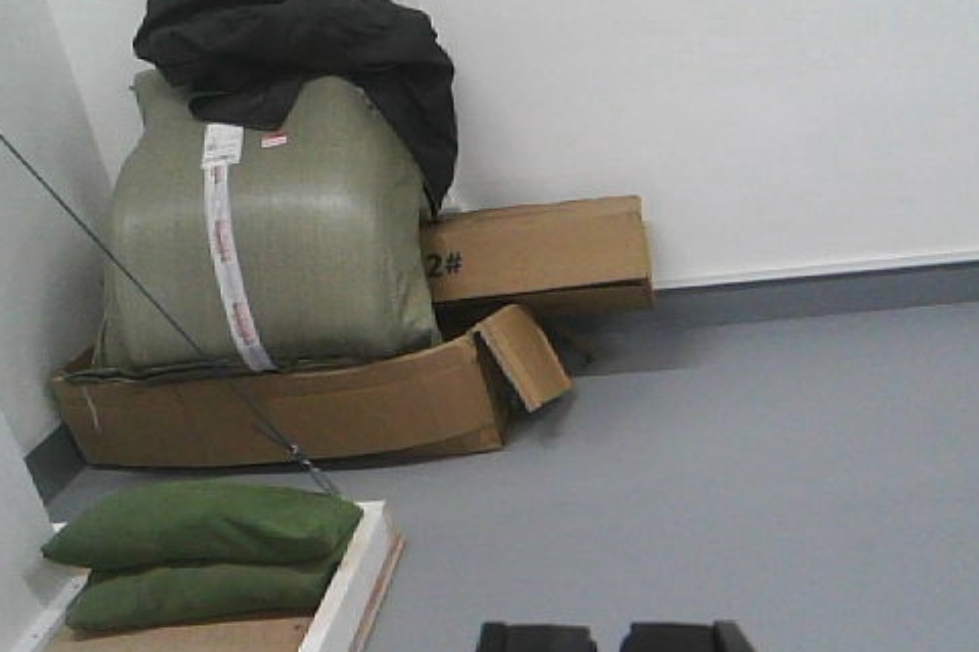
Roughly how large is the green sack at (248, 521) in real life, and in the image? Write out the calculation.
Physical size ≈ 45.8 cm
Opposite edges: (63, 528), (359, 517)
Apparent size = √((359 - 63)² + (528 - 517)²) = 296 px
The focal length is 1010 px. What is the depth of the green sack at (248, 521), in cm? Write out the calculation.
Depth = focal length · physical size / apparent size = 1010 · 45.8 / 296 = 156.3 cm
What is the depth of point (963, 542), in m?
1.616
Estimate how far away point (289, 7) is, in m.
1.947
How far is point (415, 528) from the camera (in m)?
1.844
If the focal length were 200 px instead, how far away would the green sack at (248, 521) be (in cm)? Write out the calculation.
Depth = focal length · physical size / apparent size = 200 · 45.8 / 296 = 30.9 cm
